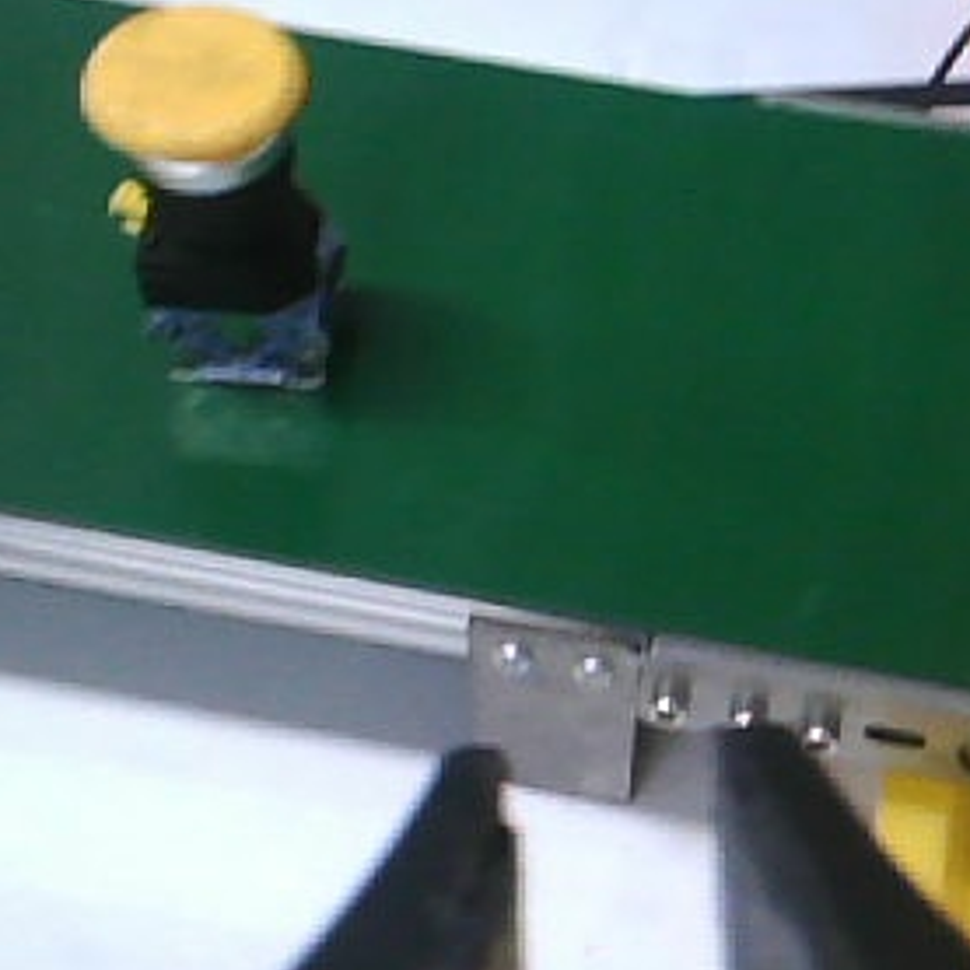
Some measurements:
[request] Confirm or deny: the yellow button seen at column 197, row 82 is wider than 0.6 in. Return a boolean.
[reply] true
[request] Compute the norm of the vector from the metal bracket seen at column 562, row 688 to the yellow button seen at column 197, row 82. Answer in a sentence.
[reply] Measured point to point, the metal bracket seen at column 562, row 688 and the yellow button seen at column 197, row 82 are 5.2 in apart.
